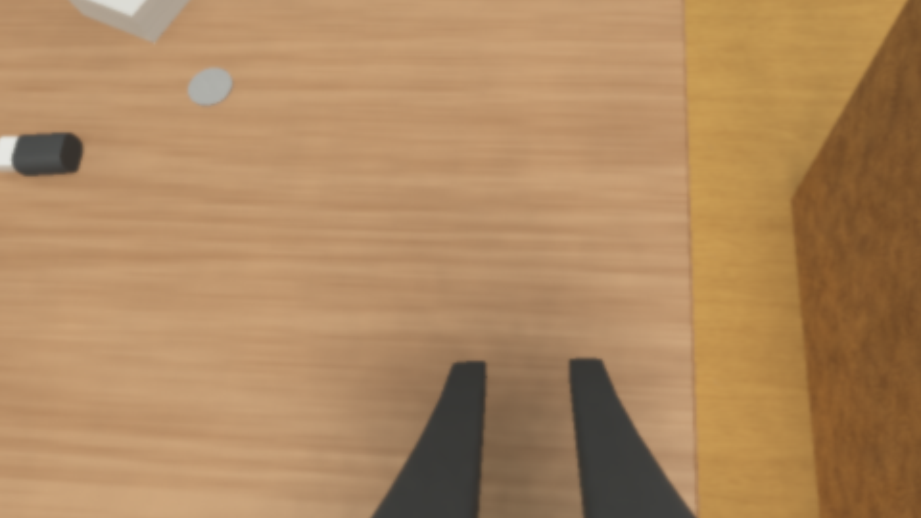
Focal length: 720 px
Input: The coin located at (210, 87) sideways from the fingers: how far?
Output: 17.2 cm left.
Input: Tell me the distance between the camera and the coin located at (210, 87).
Output: Approx. 39.7 cm.
Input: Compute the distance along the gripper's forward axis from the finger tips to the plug located at (39, 154).
Output: Approx. 26.2 cm.
Input: What's the left-right separation from the fingertips to the plug located at (39, 154)?
Output: 24.7 cm left.
